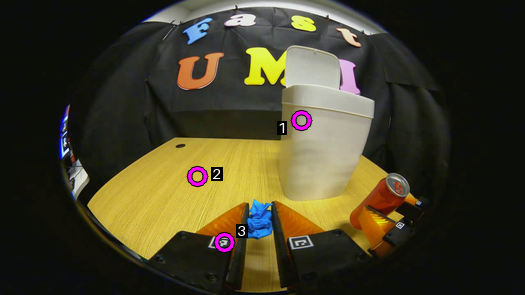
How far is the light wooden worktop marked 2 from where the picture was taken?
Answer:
That's 35.7 centimeters.
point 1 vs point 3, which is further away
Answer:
That would be point 1.
